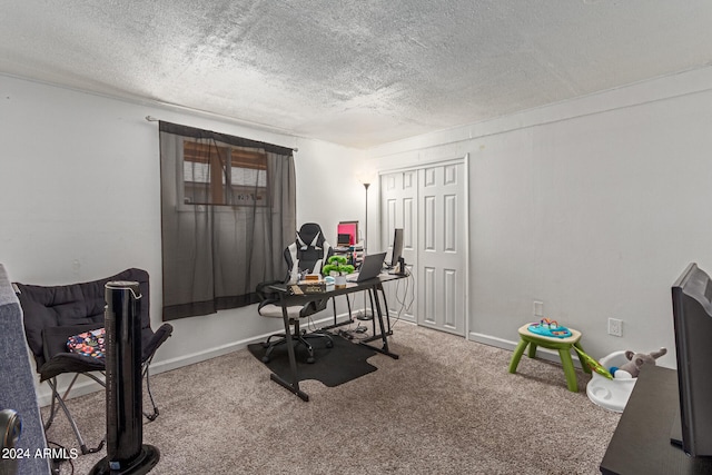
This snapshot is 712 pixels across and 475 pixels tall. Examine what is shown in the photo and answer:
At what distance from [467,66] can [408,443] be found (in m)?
2.52

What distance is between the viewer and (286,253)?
3.61 meters

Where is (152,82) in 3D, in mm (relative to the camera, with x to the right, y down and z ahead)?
(-1565, -1192, 2631)

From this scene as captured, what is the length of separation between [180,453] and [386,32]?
2713 millimetres

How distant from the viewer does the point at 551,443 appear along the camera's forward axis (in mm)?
2031

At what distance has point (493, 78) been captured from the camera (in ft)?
8.67

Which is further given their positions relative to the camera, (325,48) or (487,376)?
(487,376)

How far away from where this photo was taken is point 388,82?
268cm

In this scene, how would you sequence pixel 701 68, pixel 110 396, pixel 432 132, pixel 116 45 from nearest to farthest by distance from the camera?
1. pixel 110 396
2. pixel 116 45
3. pixel 701 68
4. pixel 432 132

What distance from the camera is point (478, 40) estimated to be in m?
2.08

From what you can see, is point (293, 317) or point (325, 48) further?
point (293, 317)

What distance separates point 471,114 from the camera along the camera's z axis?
347cm

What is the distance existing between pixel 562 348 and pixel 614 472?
7.67 ft

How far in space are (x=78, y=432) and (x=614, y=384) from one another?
3621 mm

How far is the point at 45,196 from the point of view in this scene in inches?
101

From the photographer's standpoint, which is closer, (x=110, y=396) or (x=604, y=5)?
(x=110, y=396)

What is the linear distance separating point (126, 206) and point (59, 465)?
6.19ft

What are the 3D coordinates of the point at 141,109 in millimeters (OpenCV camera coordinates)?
(-1876, -1121, 2990)

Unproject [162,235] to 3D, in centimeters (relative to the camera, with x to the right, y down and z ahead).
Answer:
(-173, -2, 306)

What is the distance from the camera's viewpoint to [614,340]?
2891mm

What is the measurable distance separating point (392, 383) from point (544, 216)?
211 centimetres

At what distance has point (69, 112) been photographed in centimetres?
265

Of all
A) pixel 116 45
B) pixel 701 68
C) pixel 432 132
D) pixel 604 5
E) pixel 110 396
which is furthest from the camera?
pixel 432 132
